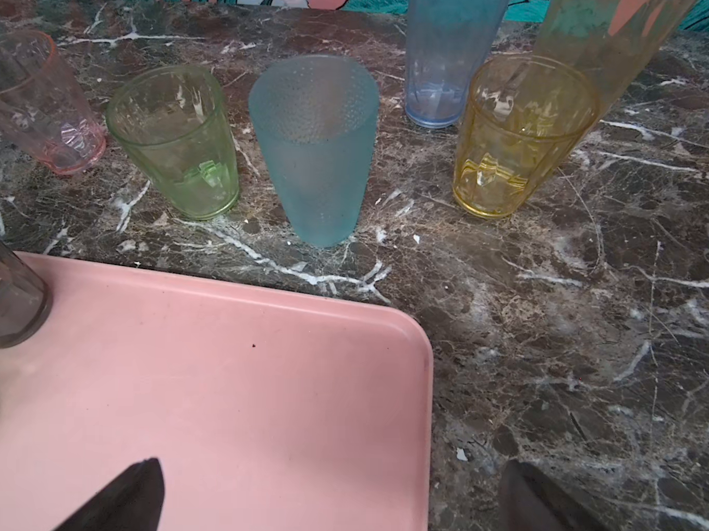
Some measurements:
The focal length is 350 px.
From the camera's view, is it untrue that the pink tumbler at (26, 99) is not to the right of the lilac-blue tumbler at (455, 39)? no
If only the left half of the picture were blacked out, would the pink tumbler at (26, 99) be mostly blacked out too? yes
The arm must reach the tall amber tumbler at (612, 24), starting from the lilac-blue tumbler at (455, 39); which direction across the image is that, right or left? right
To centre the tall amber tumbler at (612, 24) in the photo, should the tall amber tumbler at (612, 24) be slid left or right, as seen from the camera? left
